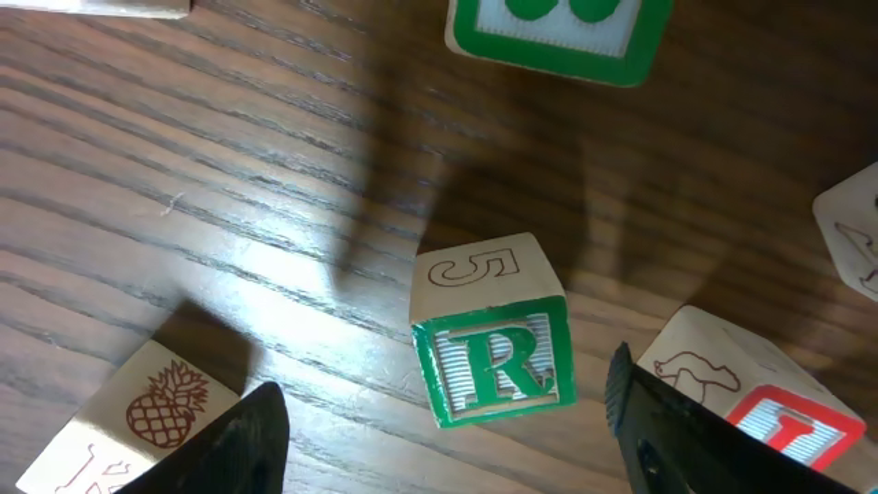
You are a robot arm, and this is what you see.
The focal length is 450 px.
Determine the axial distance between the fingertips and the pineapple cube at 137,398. Around 0.7 centimeters forward.
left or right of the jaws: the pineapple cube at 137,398 Left for the pineapple cube at 137,398.
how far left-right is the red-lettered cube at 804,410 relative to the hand 7.8 centimeters to the right.
